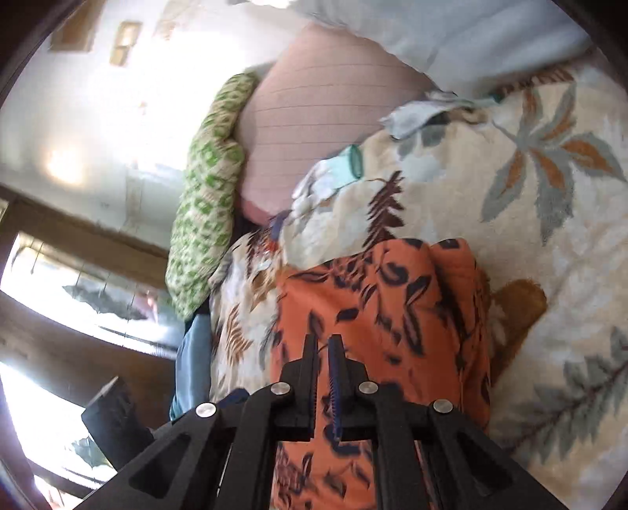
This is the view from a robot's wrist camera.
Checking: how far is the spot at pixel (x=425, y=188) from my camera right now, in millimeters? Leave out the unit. 220
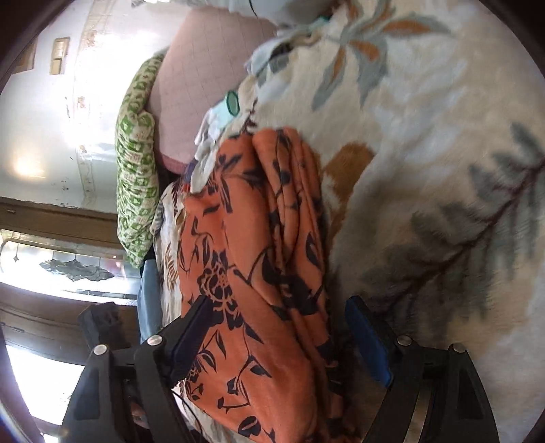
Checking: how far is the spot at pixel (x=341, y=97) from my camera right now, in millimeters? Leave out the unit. 136
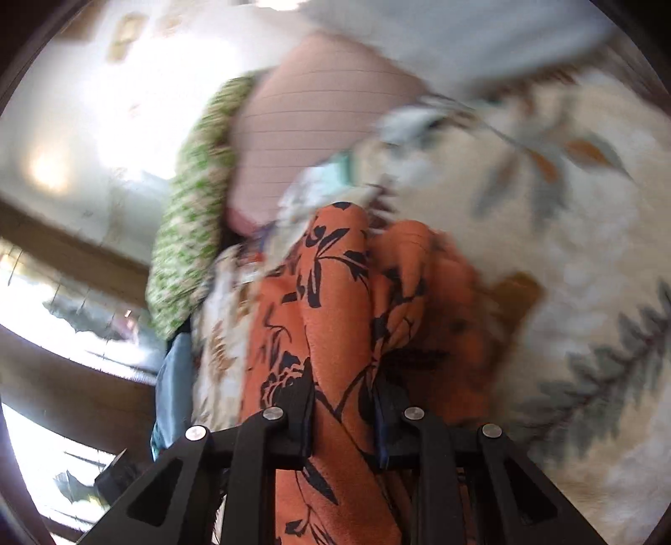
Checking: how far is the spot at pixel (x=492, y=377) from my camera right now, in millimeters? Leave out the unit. 138
